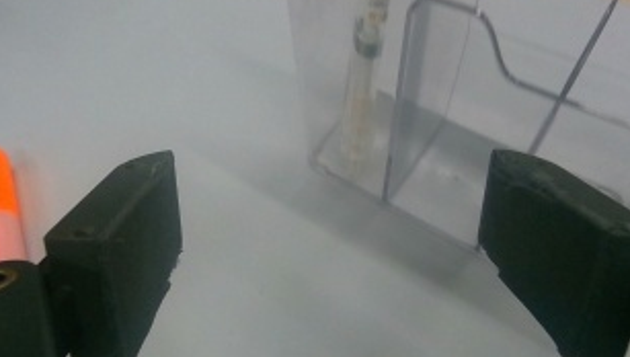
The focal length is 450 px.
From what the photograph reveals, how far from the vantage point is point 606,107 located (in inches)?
8.61

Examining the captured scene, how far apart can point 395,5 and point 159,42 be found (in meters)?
0.19

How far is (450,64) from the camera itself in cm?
11.8

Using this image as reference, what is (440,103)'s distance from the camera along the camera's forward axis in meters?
0.13

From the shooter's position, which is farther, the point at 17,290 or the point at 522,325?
the point at 522,325

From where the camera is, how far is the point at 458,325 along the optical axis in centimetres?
16.4

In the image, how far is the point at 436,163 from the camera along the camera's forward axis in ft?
0.50

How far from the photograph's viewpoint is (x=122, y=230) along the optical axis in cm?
7.1

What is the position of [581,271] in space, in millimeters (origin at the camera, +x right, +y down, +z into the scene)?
(45, 16, 76)

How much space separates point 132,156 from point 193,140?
0.101 ft

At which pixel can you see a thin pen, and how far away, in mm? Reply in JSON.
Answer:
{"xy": [362, 70], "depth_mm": 139}

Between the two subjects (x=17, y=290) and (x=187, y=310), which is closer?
(x=17, y=290)

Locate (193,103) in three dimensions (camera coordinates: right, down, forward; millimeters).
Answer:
(-64, -39, 233)

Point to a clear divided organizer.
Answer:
(440, 122)

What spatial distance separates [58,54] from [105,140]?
0.08 m

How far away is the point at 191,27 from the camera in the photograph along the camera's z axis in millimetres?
269

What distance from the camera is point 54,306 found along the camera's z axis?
6.6 cm

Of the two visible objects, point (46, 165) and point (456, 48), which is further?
point (46, 165)
